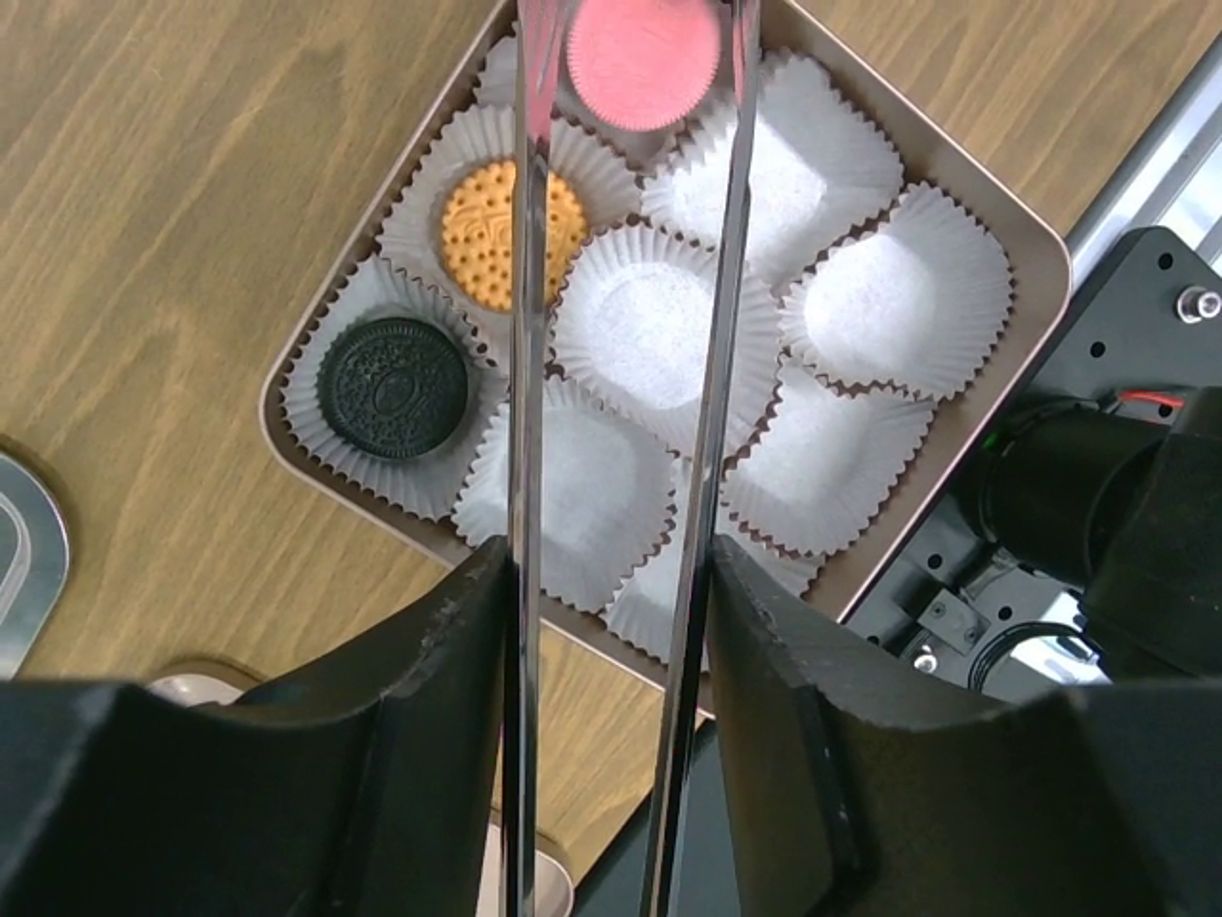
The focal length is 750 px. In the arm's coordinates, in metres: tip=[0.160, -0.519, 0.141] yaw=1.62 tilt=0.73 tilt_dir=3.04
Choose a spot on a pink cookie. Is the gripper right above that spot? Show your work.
Pink cookie: at (646, 73)
Where the gripper would land: (569, 462)
Gap right in the image ≈ 0.020 m
Gap up in the image ≈ 0.114 m
Image right, in the arm's axes = (cos(yaw), sin(yaw)) = (cos(1.62), sin(1.62)) = (-0.049, 0.999)
Image up, in the arm's axes = (-sin(yaw), cos(yaw)) = (-0.999, -0.049)
Move = gap right · image right + gap up · image up = 0.020 · (-0.049, 0.999) + 0.114 · (-0.999, -0.049) = (-0.115, 0.014) m
New position = tip + move = (0.160, -0.519) + (-0.115, 0.014) = (0.045, -0.505) m
Length of the move = √((-0.115)² + 0.014²) = 0.116 m
Lined up (within 0.02 m)? 0.116 ≥ 0.02, so no
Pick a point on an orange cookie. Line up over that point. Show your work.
Orange cookie: at (501, 234)
Where the gripper would land: (569, 462)
Gap right in the image ≈ -0.021 m
Gap up in the image ≈ 0.077 m
Image right, in the arm's axes = (cos(yaw), sin(yaw)) = (cos(1.62), sin(1.62)) = (-0.049, 0.999)
Image up, in the arm's axes = (-sin(yaw), cos(yaw)) = (-0.999, -0.049)
Move = gap right · image right + gap up · image up = -0.021 · (-0.049, 0.999) + 0.077 · (-0.999, -0.049) = (-0.076, -0.025) m
New position = tip + move = (0.160, -0.519) + (-0.076, -0.025) = (0.084, -0.544) m
Length of the move = √((-0.076)² + (-0.025)²) = 0.080 m
Lined up before the move (within 0.02 m)? 0.080 ≥ 0.02, so no
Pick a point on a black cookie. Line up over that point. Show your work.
Black cookie: at (392, 386)
Where the gripper would land: (569, 462)
Gap right in the image ≈ -0.058 m
Gap up in the image ≈ 0.029 m
Image right, in the arm's axes = (cos(yaw), sin(yaw)) = (cos(1.62), sin(1.62)) = (-0.049, 0.999)
Image up, in the arm's axes = (-sin(yaw), cos(yaw)) = (-0.999, -0.049)
Move = gap right · image right + gap up · image up = -0.058 · (-0.049, 0.999) + 0.029 · (-0.999, -0.049) = (-0.026, -0.059) m
New position = tip + move = (0.160, -0.519) + (-0.026, -0.059) = (0.134, -0.578) m
Length of the move = √((-0.026)² + (-0.059)²) = 0.064 m
Lined up before the move (within 0.02 m)? 0.064 ≥ 0.02, so no
